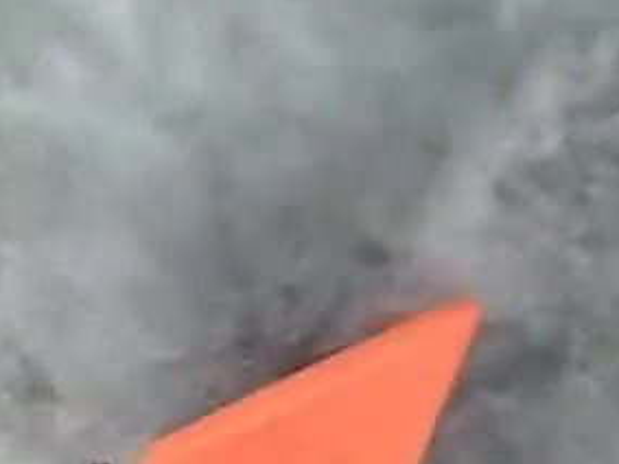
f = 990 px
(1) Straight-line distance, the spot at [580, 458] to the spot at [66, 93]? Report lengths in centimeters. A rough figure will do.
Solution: 9 cm
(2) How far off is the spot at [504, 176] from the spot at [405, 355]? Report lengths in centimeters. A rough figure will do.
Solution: 3 cm
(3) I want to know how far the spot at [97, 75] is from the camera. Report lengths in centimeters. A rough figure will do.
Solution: 13 cm
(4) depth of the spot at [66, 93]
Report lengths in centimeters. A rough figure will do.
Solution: 13 cm
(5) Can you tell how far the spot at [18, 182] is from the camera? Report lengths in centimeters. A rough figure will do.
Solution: 13 cm
